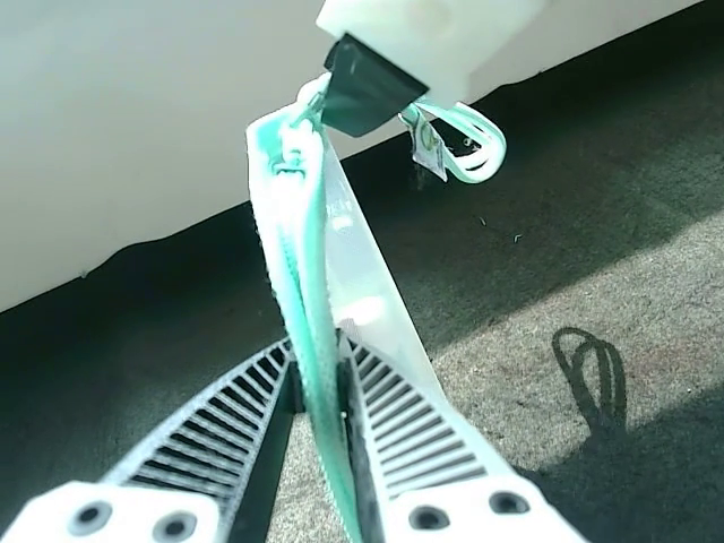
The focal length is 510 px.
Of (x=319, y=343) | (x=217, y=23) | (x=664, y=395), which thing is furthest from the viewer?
(x=217, y=23)

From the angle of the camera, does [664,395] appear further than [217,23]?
No

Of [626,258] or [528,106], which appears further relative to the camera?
[528,106]

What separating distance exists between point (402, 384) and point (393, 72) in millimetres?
97

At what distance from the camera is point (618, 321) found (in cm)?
33.4

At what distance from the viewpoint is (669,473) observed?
0.881ft

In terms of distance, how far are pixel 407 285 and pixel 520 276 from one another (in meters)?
0.084

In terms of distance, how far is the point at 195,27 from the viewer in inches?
16.09

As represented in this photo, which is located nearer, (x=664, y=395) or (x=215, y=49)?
(x=664, y=395)

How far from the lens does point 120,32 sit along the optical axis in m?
0.392

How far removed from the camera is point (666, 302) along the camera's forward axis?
1.100 ft

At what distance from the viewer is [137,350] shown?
419 millimetres

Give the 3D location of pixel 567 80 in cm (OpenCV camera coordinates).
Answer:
(20.9, -19.4, 52.4)

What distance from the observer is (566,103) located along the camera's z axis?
1.634 feet

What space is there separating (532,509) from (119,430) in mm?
365

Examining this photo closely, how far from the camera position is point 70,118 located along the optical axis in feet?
1.377

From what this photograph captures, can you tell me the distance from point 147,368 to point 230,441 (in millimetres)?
345

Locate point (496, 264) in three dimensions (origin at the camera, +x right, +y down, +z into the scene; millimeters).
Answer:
(102, -5, 390)

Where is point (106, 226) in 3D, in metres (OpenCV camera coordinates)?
(-0.247, -0.042, 0.496)

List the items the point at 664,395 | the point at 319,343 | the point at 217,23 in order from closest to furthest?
the point at 319,343 < the point at 664,395 < the point at 217,23

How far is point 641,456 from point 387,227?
0.253 meters

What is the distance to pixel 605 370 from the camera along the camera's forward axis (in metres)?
0.315

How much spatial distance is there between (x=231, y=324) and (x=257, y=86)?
0.690ft
